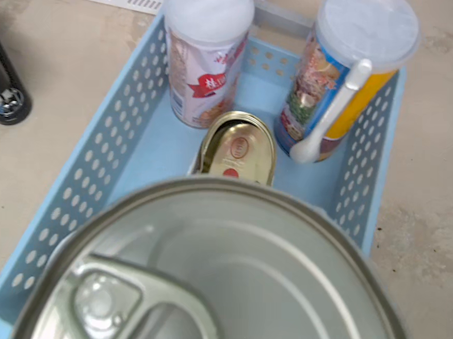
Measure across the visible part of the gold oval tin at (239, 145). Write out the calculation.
Physical size ≈ 6.4 cm
Edge pixels: (203, 139), (276, 151)
Size in pixels = √((276 - 203)² + (151 - 139)²) = 74 px
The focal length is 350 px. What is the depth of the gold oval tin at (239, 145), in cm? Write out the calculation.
Distance = focal length · physical size / size in pixels = 350 · 6.4 / 74 = 30.3 cm
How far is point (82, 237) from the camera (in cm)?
7.1
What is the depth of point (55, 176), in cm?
33.4
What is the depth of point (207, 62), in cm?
26.6
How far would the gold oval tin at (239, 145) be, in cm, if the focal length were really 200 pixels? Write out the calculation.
Distance = focal length · physical size / size in pixels = 200 · 6.4 / 74 = 17.3 cm
